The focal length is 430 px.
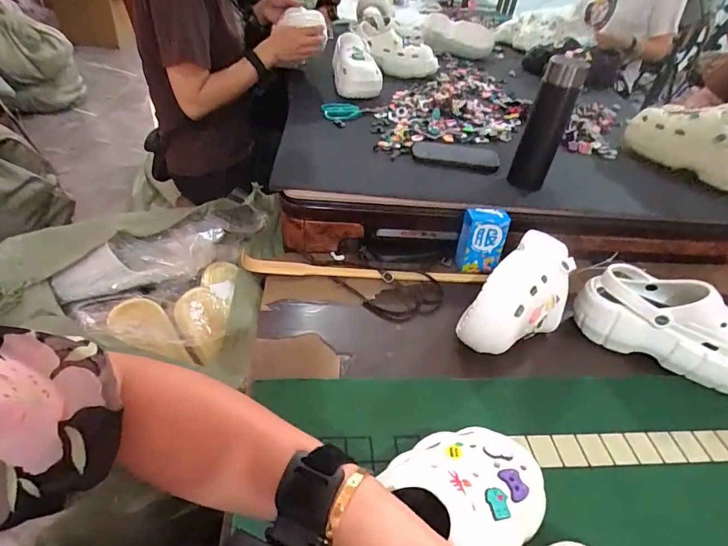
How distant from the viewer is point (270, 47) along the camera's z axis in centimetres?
93.0

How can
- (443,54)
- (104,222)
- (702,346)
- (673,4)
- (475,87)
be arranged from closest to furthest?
(702,346) → (104,222) → (475,87) → (443,54) → (673,4)

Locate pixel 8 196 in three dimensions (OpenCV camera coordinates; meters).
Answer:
(-1.192, -0.257, 1.420)

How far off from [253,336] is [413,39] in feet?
3.719

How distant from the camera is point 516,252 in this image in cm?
63.1

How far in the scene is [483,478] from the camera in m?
0.377

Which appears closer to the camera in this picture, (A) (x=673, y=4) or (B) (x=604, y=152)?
(B) (x=604, y=152)

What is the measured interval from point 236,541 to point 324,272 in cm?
47.5

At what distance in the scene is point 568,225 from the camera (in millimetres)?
759

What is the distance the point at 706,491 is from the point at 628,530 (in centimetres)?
11.6

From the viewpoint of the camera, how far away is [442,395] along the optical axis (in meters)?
0.540

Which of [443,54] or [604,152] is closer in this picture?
[604,152]

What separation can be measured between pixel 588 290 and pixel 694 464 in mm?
239

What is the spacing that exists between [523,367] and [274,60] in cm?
84.4

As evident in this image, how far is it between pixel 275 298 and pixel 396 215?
0.247 m

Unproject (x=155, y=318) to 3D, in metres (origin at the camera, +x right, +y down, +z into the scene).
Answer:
(-0.297, 0.064, 0.605)

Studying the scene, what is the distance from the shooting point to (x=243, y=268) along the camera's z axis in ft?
2.214

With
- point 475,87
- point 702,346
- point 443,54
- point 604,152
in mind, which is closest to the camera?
point 702,346

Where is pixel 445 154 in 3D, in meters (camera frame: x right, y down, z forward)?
(0.160, -0.232, 0.842)

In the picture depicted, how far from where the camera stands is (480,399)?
0.541 meters

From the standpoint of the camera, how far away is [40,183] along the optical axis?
150.3 centimetres

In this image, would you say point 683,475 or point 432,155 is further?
point 432,155

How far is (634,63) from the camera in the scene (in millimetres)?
1687
